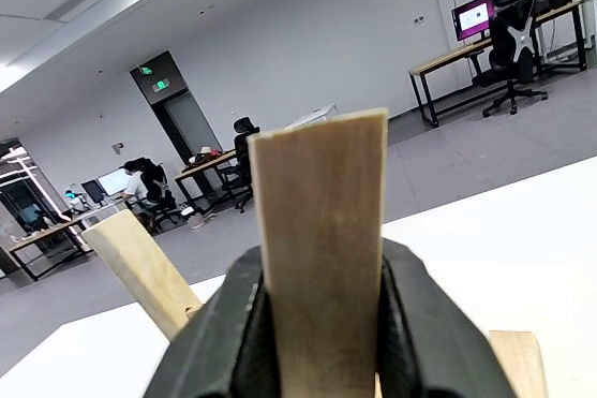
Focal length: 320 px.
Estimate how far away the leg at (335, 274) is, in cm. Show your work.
Physical span ≈ 2.4 cm
Edges: (264, 274), (381, 274)
Apparent span = 381 - 264 = 117 px
Distance = focal length * physical span / apparent span = 320 * 2.4 / 117 = 6.6 cm
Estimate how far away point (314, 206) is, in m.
0.063
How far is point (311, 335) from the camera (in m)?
0.070
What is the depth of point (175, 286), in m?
0.275
